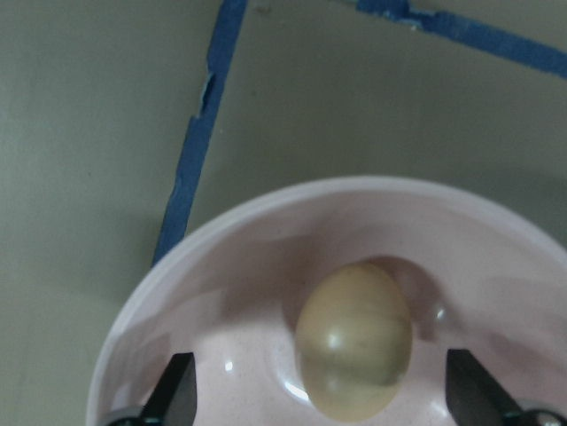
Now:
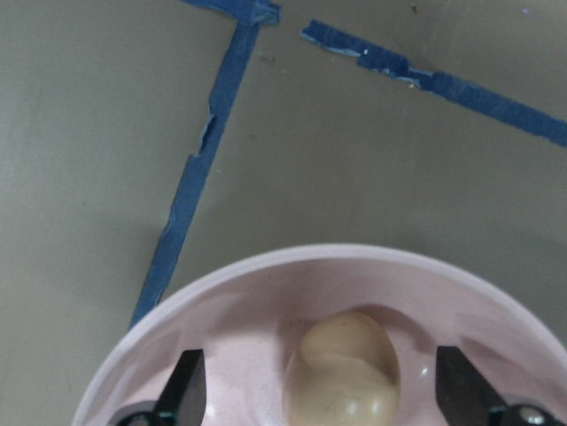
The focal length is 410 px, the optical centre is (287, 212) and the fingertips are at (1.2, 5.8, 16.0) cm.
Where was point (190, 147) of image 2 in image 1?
[191, 109]
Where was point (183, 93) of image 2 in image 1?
[181, 53]
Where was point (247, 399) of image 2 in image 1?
[266, 361]
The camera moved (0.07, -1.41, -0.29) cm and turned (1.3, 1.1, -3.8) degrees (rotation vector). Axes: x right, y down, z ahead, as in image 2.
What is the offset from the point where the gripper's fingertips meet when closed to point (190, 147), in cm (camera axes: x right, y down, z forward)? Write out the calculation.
Match in image 1: (191, 109)
Lens distortion: small
Corrected for the turn = (191, 109) rotated by (-1.3, -1.1, 3.8) degrees = (190, 112)
Parallax in y = 112 - 147 = -35 px
Pixels from centre = 112 - 212 = -100 px
Depth = (focal length * move down - pixels from centre * move ahead) / parallax = (410 * (-1.41) - (-100) * (-0.29)) / (-35) = (-578.1 - 29) / (-35) = -607.1 / (-35) = 17.3 cm
Right of the camera = (x - centre x) * depth / focal length = (190 - 287) * 17.3 / 410 = -4.1 cm
Down from the camera = (y - centre y) * depth / focal length = (147 - 212) * 17.3 / 410 = -2.7 cm
From the fingertips = (right, down, depth) - fingertips = (-4.1, -2.7, 17.3) - (1.2, 5.8, 16.0) = (-5.3, -8.5, 1.3) cm
Between the fingers? no
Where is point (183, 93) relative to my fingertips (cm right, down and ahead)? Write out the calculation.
Match in image 1: (181, 53)
Lens distortion: small
Corrected for the turn = (181, 53) rotated by (-1.3, -1.1, 3.8) degrees = (184, 56)
Parallax in y = 56 - 93 = -37 px
Pixels from centre = 56 - 212 = -156 px
Depth = (focal length * move down - pixels from centre * move ahead) / parallax = (410 * (-1.41) - (-156) * (-0.29)) / (-37) = (-578.1 - 45.24) / (-37) = -623.34 / (-37) = 16.8 cm
Right of the camera = (x - centre x) * depth / focal length = (183 - 287) * 16.8 / 410 = -4.3 cm
Down from the camera = (y - centre y) * depth / focal length = (93 - 212) * 16.8 / 410 = -4.9 cm
From the fingertips = (right, down, depth) - fingertips = (-4.3, -4.9, 16.8) - (1.2, 5.8, 16.0) = (-5.5, -10.7, 0.8) cm
Between the fingers? no
